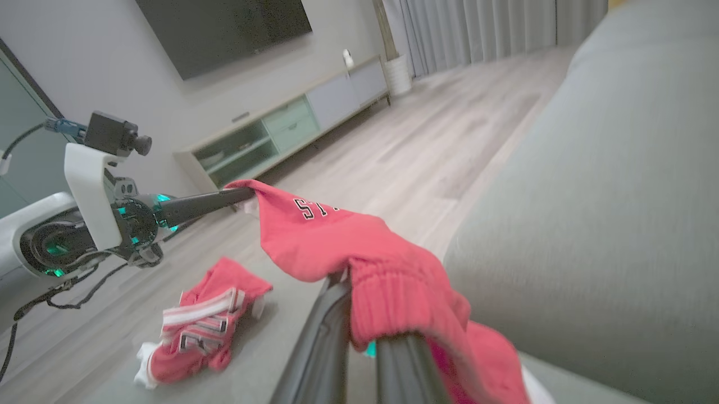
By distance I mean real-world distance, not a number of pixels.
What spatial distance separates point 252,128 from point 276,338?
2051 millimetres

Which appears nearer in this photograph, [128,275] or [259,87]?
[128,275]

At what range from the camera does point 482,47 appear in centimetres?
307.4

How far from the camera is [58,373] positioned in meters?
1.183

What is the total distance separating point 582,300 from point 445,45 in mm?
3814

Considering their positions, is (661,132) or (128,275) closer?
(661,132)

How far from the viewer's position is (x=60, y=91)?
150.9 cm

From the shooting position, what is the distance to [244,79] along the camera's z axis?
7.301ft

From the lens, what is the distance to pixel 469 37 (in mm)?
3097

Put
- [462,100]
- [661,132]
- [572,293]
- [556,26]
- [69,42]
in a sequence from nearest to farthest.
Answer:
1. [572,293]
2. [661,132]
3. [69,42]
4. [462,100]
5. [556,26]

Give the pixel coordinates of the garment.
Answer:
(337, 235)

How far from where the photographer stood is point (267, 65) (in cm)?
234.3

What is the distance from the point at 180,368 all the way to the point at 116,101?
6.857 ft

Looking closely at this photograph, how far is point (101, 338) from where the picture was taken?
1.292 m

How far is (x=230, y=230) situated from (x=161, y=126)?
0.906m

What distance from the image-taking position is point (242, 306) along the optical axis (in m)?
0.412

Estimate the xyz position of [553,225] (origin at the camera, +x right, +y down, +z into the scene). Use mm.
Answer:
(285, 2, 403)

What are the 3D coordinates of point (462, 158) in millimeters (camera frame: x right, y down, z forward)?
(540, -347, 1454)
